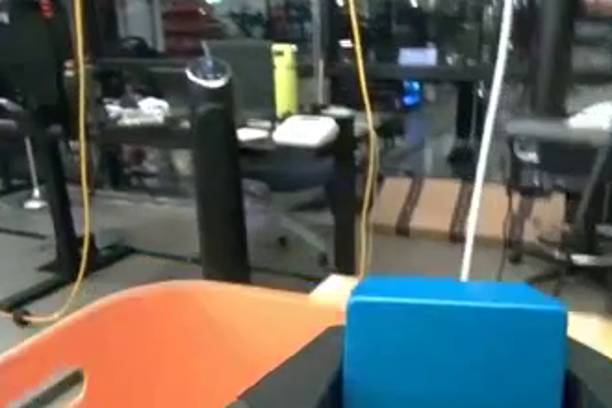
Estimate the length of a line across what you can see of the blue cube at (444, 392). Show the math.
Actual size ≈ 3.0 cm
Endpoints: (343, 385), (560, 400)
Size in the image = sqrt((560 - 343)^2 + (400 - 385)^2) = 218 px
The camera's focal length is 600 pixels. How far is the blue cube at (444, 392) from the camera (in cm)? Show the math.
Depth = focal length * actual size / size in the image = 600 * 3.0 / 218 = 8.3 cm
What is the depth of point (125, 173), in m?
3.654
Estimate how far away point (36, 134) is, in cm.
200.2
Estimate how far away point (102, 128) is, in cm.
200.6
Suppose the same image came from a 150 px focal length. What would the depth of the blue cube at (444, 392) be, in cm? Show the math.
Depth = focal length * actual size / size in the image = 150 * 3.0 / 218 = 2.1 cm
